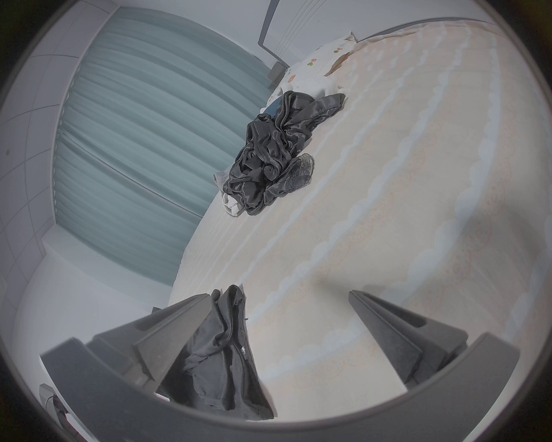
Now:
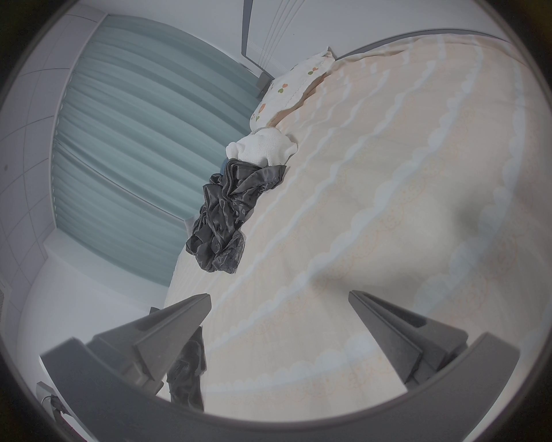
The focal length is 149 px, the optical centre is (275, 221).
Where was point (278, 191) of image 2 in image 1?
[342, 113]
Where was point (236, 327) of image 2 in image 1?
[345, 222]
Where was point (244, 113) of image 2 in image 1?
[255, 102]
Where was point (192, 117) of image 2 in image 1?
[204, 105]
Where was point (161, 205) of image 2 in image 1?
[167, 197]
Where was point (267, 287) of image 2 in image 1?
[381, 154]
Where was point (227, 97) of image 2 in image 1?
[240, 86]
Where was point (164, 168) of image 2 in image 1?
[173, 156]
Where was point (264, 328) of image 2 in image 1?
[404, 182]
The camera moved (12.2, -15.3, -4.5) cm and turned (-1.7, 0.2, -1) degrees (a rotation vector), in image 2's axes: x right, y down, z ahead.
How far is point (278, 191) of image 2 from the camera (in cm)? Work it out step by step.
In image 1: (342, 113)
Lens distortion: too large to triangulate
Depth by eye ≈ 26.4 cm
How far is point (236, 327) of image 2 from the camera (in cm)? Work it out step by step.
In image 1: (345, 222)
Lens distortion: too large to triangulate
Depth by eye ≈ 18.1 cm
